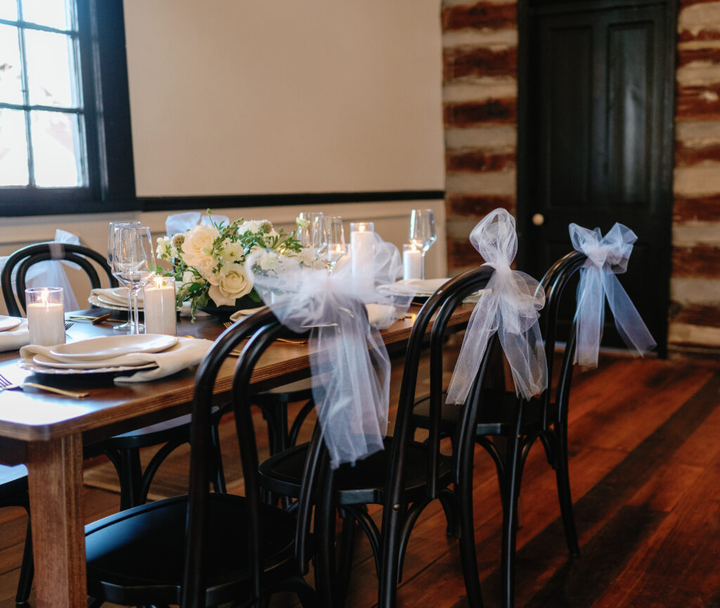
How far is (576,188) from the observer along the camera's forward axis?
5.11 meters

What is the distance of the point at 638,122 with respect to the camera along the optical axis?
487 centimetres

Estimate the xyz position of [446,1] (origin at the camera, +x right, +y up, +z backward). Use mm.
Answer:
(564, 1979, -5238)

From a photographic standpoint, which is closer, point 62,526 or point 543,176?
point 62,526

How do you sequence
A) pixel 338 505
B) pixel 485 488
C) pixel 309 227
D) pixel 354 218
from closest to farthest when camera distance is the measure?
pixel 338 505 → pixel 309 227 → pixel 485 488 → pixel 354 218

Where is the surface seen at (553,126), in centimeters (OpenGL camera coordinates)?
(125, 114, -514)

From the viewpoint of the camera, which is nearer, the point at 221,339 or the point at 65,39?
the point at 221,339

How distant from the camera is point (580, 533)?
8.07 feet

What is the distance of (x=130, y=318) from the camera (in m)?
1.91

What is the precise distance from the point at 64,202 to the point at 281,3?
174cm

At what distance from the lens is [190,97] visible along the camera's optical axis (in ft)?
12.3

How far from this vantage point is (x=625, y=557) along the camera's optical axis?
2.30 meters

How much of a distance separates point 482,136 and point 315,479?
4161 millimetres

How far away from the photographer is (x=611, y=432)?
3459 millimetres

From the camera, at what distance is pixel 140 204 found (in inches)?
139

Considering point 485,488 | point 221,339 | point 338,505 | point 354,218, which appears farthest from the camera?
point 354,218

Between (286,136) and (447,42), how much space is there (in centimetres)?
161

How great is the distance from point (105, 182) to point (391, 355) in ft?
7.50

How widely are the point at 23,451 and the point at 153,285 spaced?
0.66 metres

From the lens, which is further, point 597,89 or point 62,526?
point 597,89

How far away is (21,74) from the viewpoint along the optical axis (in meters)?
3.10

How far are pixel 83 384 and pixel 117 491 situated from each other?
5.34 feet

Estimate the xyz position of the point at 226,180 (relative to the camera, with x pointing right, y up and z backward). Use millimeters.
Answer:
(-661, 614, -3973)
